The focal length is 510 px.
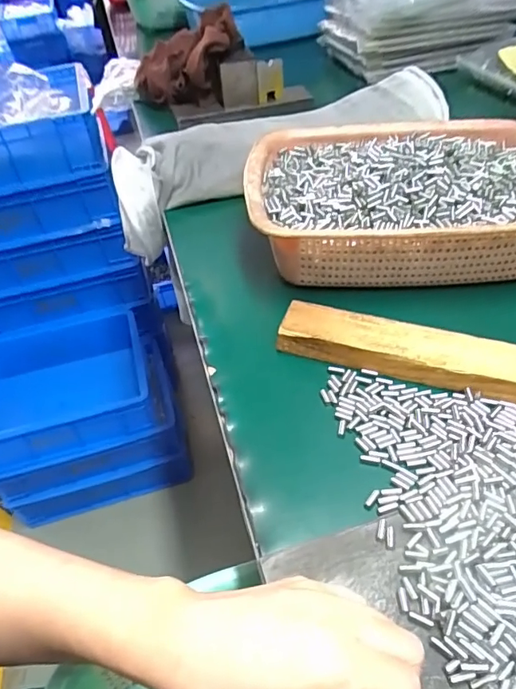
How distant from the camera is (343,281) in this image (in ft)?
1.529

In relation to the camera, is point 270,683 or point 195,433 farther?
point 195,433

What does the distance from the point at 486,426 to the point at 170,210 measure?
0.431 m

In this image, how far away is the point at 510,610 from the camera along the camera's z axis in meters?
0.248

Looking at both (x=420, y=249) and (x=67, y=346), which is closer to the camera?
(x=420, y=249)

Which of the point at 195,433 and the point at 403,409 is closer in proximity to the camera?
the point at 403,409

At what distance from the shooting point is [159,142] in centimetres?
68.8

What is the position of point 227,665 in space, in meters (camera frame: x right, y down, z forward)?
(-0.013, 0.136, 0.202)

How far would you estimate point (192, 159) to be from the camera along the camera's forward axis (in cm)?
61.3

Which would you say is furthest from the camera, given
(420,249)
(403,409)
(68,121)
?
(68,121)

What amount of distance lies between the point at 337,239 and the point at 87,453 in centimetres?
81.8

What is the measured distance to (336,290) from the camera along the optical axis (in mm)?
477

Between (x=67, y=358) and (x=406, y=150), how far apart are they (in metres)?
0.965

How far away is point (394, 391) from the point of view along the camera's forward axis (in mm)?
377

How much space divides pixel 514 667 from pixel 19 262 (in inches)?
43.97

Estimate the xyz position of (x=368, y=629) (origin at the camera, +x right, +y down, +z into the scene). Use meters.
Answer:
(0.050, 0.128, 0.213)

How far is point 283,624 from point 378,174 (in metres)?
0.396

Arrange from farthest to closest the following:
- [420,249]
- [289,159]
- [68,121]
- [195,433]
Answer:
[195,433]
[68,121]
[289,159]
[420,249]

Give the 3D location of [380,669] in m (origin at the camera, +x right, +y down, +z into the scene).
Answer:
(0.052, 0.137, 0.198)

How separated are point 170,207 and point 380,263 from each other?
277 millimetres

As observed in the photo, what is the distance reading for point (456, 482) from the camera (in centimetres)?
31.4

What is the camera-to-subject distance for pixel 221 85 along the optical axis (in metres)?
0.800

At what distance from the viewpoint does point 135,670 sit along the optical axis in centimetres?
21.2
